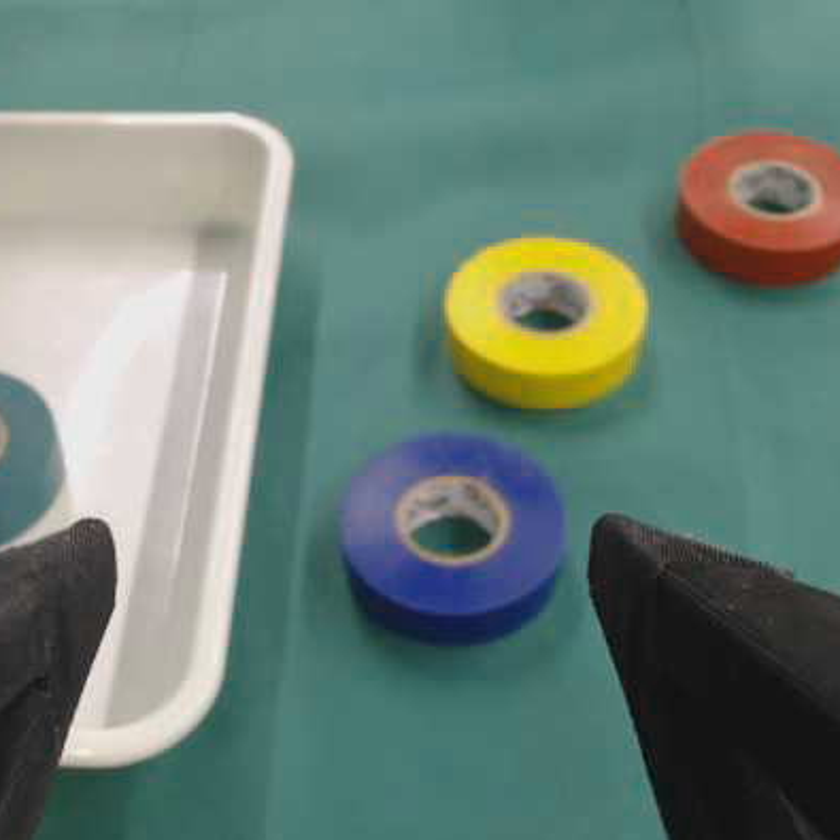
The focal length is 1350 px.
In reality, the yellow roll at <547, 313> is 0.07 m wide.
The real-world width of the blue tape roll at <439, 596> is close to 0.07 m.
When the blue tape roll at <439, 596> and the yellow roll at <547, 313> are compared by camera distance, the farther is the yellow roll.
